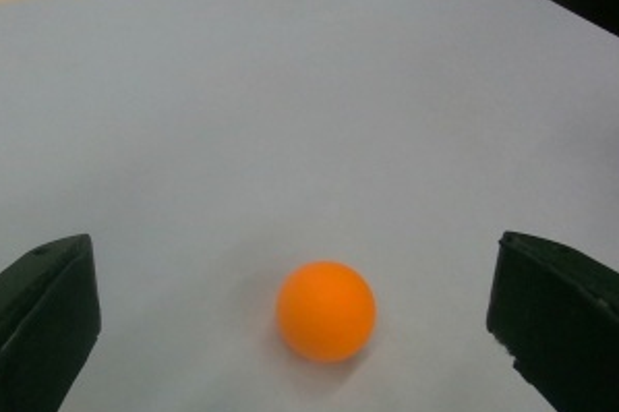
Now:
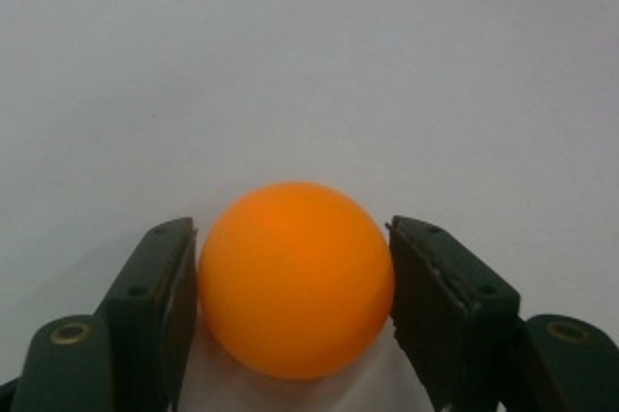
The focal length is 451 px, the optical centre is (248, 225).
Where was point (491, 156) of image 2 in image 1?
[434, 245]
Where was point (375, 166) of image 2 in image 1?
[365, 250]
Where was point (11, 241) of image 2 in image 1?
[160, 287]
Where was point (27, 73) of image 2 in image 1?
[156, 186]
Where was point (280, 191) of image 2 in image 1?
[321, 265]
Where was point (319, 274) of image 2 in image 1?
[343, 306]
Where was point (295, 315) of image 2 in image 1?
[331, 325]
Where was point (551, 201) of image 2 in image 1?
[470, 274]
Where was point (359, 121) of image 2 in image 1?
[355, 221]
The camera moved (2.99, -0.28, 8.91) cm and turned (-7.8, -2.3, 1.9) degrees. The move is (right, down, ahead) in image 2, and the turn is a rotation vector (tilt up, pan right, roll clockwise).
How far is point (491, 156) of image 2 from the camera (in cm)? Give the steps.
Same point in image 1: (434, 245)
Lens distortion: small
Without the rotation = (434, 245) rotated by (7.8, 2.3, -1.9) degrees = (456, 177)
Disparity in x = 456 - 491 = -35 px
Pixels from centre = 456 - 248 = 208 px
Depth = (focal length · move right - pixels from centre · move ahead) / disparity = (451 · 2.99 - 208 · 8.91) / (-35) = (1348.49 - 1853.28) / (-35) = -504.79 / (-35) = 14.4 cm
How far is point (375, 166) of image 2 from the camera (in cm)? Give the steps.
Same point in image 1: (365, 250)
Lens distortion: small
Without the rotation = (365, 250) rotated by (7.8, 2.3, -1.9) degrees = (385, 184)
Disparity in y = 184 - 166 = 18 px
Pixels from centre = 184 - 225 = -41 px
Depth = (focal length · move down - pixels from centre · move ahead) / disparity = (451 · (-0.28) - (-41) · 8.91) / 18 = (-126.28 - (-365.31)) / 18 = 239.03 / 18 = 13.3 cm
